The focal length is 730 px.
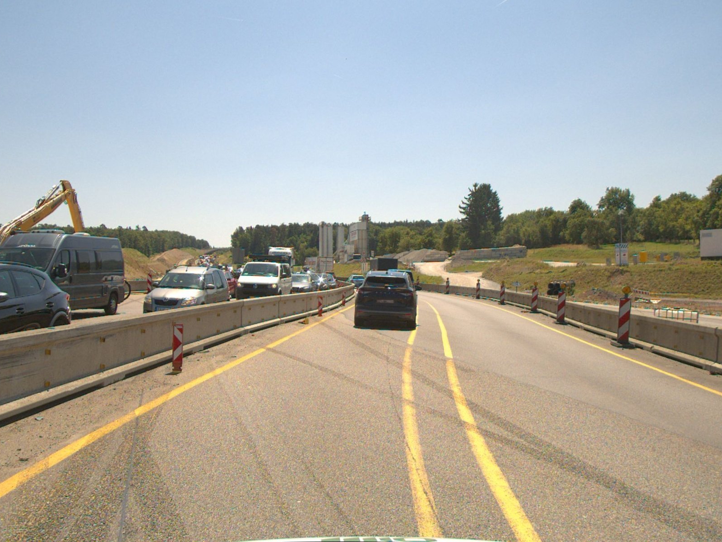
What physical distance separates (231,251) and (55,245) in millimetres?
56591

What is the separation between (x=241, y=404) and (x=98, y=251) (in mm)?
16187

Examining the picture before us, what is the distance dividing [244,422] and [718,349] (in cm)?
1004

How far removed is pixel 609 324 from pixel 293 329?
962cm

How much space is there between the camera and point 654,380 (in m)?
11.7

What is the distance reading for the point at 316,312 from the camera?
2662 cm

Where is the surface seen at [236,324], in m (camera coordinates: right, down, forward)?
(-2.88, 1.19, 16.81)

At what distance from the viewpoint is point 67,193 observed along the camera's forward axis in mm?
49908

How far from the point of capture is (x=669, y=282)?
7857 centimetres

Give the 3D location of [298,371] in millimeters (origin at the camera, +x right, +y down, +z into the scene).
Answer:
(-966, 1462, 11111)

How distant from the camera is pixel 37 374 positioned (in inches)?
301

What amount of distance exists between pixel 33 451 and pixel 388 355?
8.49 m

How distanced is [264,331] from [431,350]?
5.64 m

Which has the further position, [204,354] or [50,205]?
[50,205]

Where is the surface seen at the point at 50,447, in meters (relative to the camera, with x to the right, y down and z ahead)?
(-2.63, 1.42, 6.10)

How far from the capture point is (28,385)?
7415 millimetres

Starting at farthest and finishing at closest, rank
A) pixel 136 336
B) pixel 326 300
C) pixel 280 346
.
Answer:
pixel 326 300
pixel 280 346
pixel 136 336

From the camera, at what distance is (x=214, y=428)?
7002mm

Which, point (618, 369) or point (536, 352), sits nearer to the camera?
point (618, 369)

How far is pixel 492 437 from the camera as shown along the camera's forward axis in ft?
22.7

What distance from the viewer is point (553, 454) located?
6410 millimetres

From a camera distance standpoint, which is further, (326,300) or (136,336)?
(326,300)

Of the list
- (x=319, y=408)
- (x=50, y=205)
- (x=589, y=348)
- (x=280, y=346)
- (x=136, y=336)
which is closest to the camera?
(x=319, y=408)
